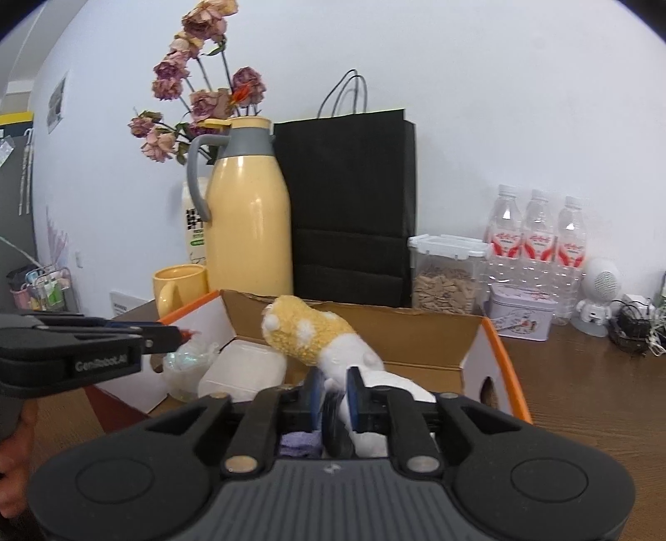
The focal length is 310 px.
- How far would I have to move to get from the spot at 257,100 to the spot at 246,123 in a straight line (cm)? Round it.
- About 9 centimeters apart.
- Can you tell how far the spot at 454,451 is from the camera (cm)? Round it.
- It's roughly 7 centimeters from the lens.
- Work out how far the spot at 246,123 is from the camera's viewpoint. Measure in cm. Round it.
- About 38 centimeters.
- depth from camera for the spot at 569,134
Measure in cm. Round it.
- It's 37 centimeters away.
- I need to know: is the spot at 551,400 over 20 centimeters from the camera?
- Yes.
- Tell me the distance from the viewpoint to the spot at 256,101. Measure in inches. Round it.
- It's roughly 17 inches from the lens.
